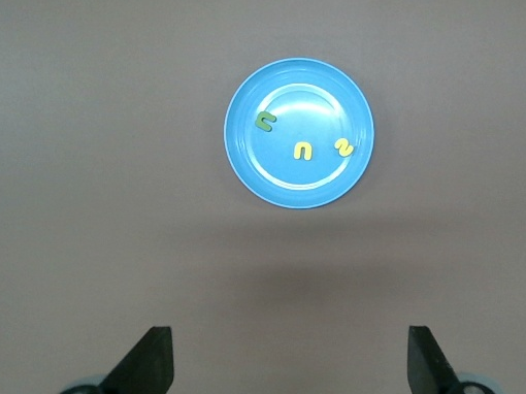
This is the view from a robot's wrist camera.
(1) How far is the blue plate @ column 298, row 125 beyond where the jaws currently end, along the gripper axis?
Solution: That'd be 39.2 centimeters.
